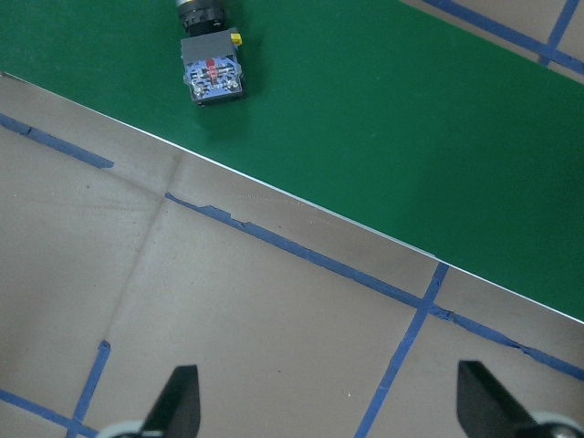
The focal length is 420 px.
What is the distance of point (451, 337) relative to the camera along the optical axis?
0.38 meters

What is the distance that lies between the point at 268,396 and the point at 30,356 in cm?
22.4

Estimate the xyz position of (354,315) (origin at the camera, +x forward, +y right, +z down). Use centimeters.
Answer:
(38.3, 5.5, 8.7)

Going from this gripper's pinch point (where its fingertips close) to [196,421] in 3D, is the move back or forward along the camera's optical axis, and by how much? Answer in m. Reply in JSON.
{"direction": "back", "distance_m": 0.018}

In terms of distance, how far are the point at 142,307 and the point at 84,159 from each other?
0.466 feet

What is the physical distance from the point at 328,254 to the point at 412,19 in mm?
196

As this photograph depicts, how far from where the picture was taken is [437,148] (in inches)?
11.68

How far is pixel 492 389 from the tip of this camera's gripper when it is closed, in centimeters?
6.0

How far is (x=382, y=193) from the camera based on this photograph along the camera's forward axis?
0.983 feet

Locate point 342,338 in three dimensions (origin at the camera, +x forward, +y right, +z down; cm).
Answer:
(38.6, 4.4, 10.8)

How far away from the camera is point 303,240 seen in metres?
0.38

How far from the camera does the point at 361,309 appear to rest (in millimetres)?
383

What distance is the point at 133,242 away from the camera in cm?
38.0

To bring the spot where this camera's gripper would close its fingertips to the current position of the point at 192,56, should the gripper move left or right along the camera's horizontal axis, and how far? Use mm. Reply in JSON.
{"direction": "left", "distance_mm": 78}

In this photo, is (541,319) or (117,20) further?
(541,319)

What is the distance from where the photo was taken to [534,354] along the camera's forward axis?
15.12 inches

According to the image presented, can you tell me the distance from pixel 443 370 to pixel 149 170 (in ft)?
1.05

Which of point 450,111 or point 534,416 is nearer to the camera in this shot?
point 450,111

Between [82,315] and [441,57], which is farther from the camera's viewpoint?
[82,315]

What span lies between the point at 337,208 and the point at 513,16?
0.755ft

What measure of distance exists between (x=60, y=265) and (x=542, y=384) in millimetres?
452

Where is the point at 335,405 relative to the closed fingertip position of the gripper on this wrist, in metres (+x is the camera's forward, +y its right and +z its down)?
(0.232, 0.027, 0.115)

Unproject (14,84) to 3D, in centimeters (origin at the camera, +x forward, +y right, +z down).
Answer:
(36.6, -24.2, -11.7)

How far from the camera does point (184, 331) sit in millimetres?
388

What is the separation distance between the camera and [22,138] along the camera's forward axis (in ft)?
1.22
